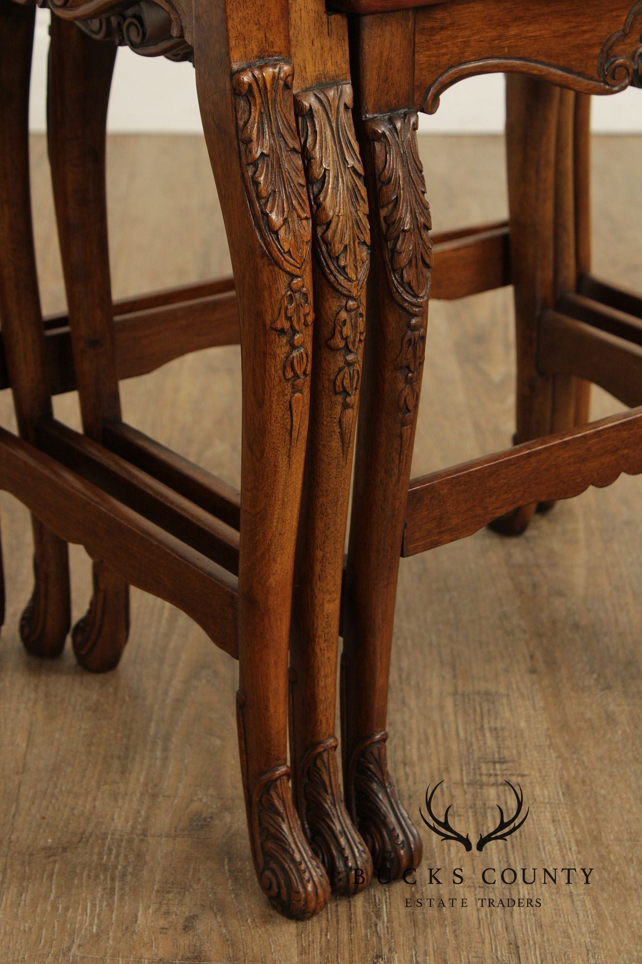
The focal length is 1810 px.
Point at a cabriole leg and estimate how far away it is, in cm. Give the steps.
Pixel: (269, 415)
Edges: (242, 10), (289, 915)
Span in the image = √((289 - 242)² + (915 - 10)²) = 906 px
True span ≈ 46.3 cm
Depth = focal length · true span / span in the image = 1810 · 46.3 / 906 = 92.5 cm
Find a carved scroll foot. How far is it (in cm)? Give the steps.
Pixel: (331, 821)
Edges: (311, 748), (352, 894)
Span in the image = √((352 - 311)² + (894 - 748)²) = 152 px
True span ≈ 8.8 cm
Depth = focal length · true span / span in the image = 1810 · 8.8 / 152 = 104.8 cm
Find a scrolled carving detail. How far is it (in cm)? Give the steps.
Pixel: (279, 202)
Edges: (261, 63), (296, 439)
Span in the image = √((296 - 261)² + (439 - 63)²) = 378 px
True span ≈ 18.6 cm
Depth = focal length · true span / span in the image = 1810 · 18.6 / 378 = 89.1 cm
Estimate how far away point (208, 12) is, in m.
0.876
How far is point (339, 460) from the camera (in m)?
0.973
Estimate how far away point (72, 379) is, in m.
1.229
